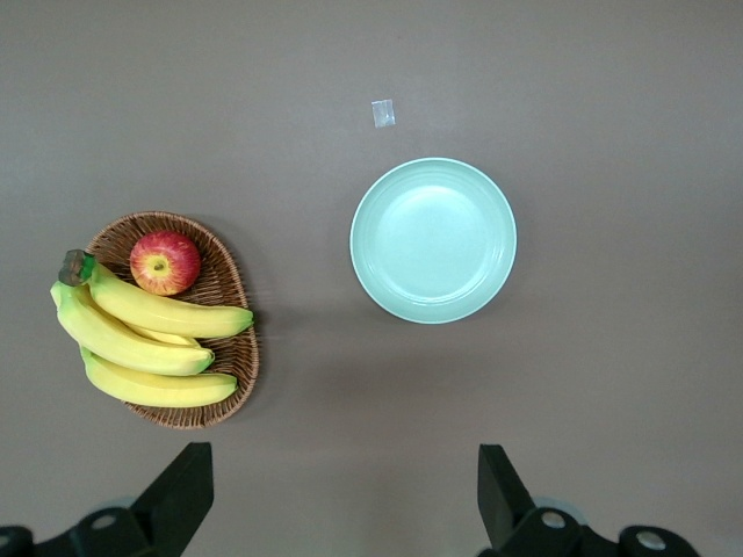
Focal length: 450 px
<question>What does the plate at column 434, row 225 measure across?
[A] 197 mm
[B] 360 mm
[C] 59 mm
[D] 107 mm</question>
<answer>A</answer>
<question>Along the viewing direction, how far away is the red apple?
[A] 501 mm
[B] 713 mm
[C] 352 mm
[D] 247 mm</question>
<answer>A</answer>
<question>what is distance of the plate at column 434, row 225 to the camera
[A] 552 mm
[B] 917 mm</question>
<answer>A</answer>
